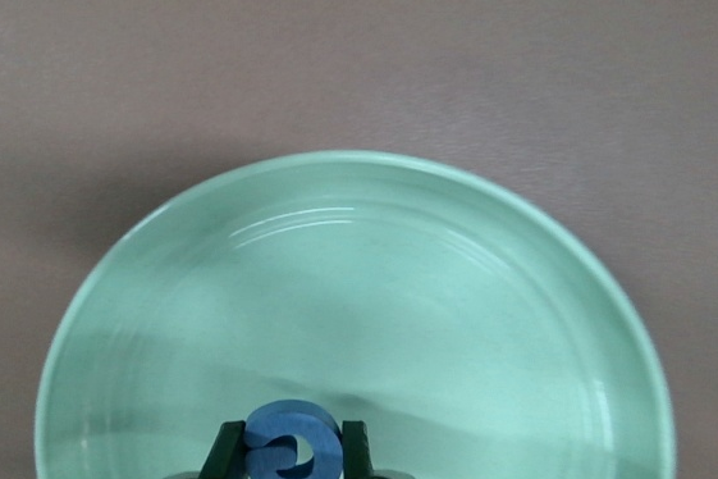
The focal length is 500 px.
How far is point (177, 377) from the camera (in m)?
0.173
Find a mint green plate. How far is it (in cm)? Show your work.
Location: (387, 288)
Edges: (65, 315), (663, 382)
Size in the image = sqrt((663 - 65)^2 + (382 - 315)^2) = 602 px
True size ≈ 17.9 cm
Depth = focal length * true size / size in the image = 500 * 17.9 / 602 = 14.9 cm
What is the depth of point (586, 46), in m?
0.152
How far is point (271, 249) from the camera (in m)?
0.164
